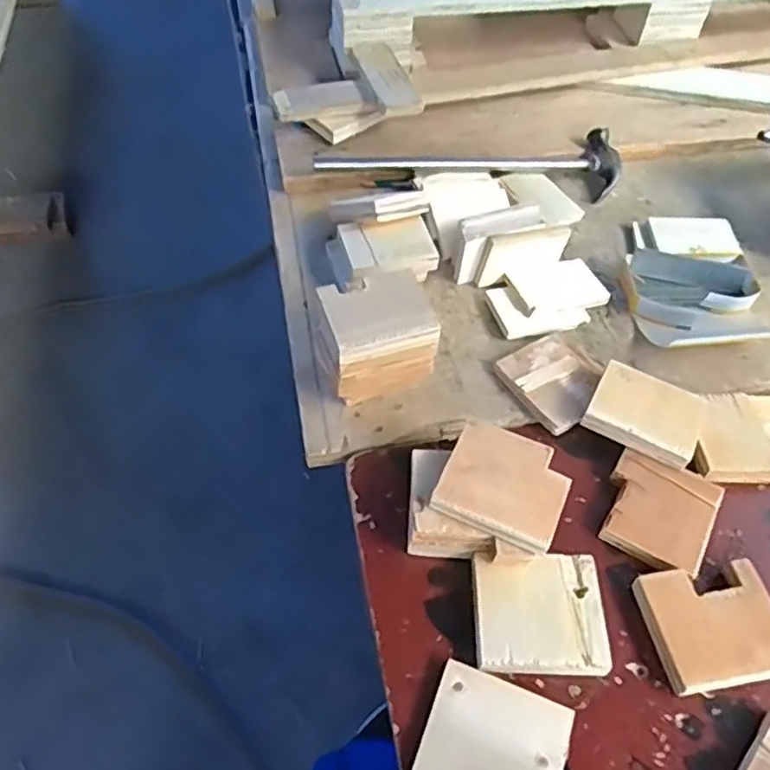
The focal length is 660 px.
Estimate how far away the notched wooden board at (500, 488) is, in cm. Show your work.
Edges: (446, 462), (563, 509)
Actual size ≈ 9.5 cm
Size in the image = √((563 - 446)² + (509 - 462)²) = 126 px
Distance = focal length · actual size / size in the image = 660 · 9.5 / 126 = 49.8 cm
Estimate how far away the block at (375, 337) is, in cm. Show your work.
Edges: (315, 353), (440, 325)
Actual size ≈ 11.7 cm
Size in the image = √((440 - 315)² + (353 - 325)²) = 128 px
Distance = focal length · actual size / size in the image = 660 · 11.7 / 128 = 60.3 cm
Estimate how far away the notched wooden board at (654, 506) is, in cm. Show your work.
Edges: (610, 476), (717, 515)
Actual size ≈ 9.3 cm
Size in the image = √((717 - 610)² + (515 - 476)²) = 114 px
Distance = focal length · actual size / size in the image = 660 · 9.3 / 114 = 53.8 cm
